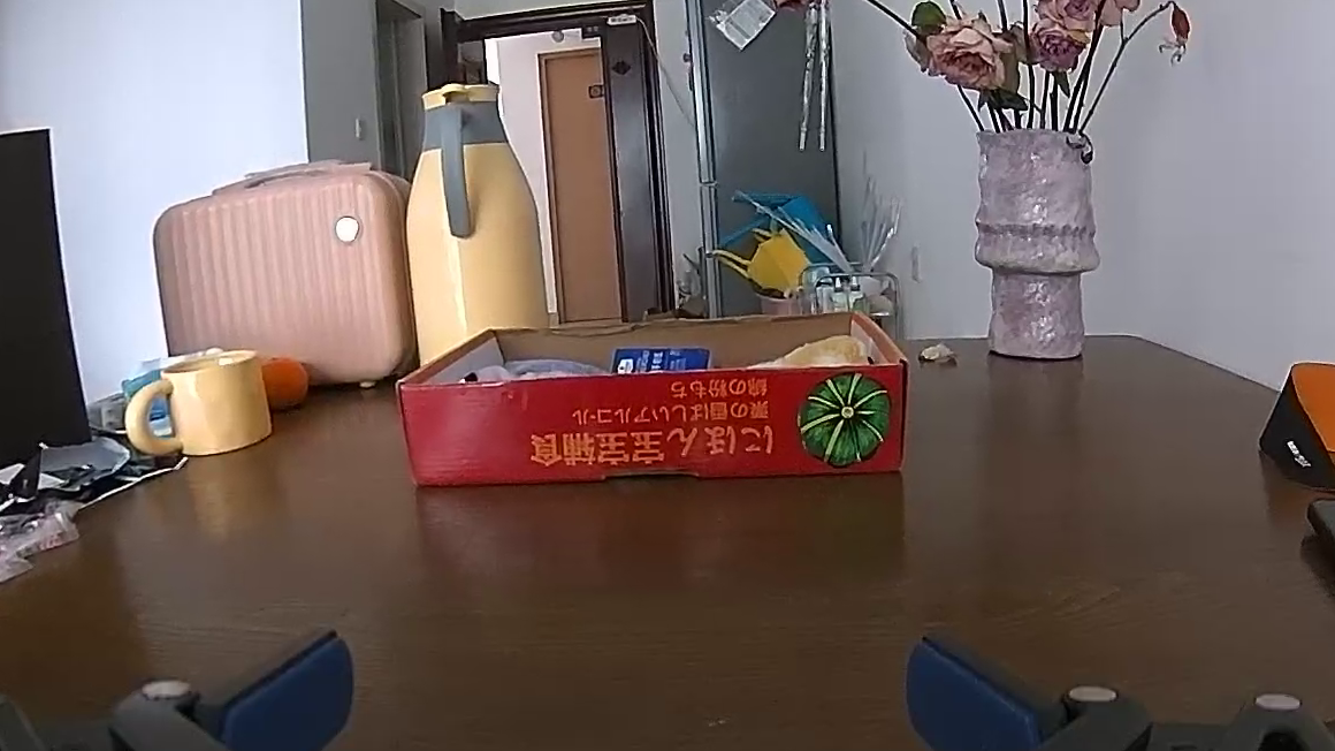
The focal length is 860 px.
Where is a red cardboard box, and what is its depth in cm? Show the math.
Location: (730, 419)
Edge pixels: (402, 411), (906, 391)
Size in the image = √((906 - 402)² + (411 - 391)²) = 504 px
Actual size ≈ 33.4 cm
Depth = focal length · actual size / size in the image = 860 · 33.4 / 504 = 57.0 cm
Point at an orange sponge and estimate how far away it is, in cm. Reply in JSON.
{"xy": [288, 378], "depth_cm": 84.3}
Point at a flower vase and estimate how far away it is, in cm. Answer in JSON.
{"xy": [1036, 232], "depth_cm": 79.2}
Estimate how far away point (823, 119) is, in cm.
322.1
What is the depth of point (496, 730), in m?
0.296
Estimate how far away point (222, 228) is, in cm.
86.1
